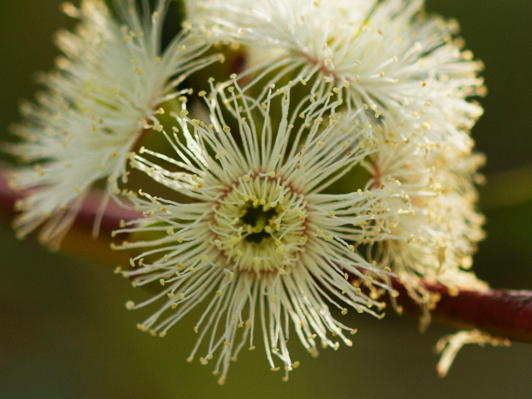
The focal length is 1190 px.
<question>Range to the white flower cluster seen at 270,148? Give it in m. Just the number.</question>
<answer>0.072</answer>
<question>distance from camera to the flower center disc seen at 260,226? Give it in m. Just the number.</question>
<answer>0.070</answer>
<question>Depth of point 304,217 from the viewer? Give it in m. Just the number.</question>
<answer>0.071</answer>
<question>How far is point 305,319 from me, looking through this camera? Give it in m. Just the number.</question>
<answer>0.071</answer>
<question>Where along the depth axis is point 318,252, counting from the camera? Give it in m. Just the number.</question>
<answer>0.072</answer>
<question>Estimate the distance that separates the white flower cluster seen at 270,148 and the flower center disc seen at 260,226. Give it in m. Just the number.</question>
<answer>0.005</answer>
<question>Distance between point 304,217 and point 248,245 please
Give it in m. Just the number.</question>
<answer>0.004</answer>
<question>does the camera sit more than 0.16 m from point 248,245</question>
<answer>no</answer>
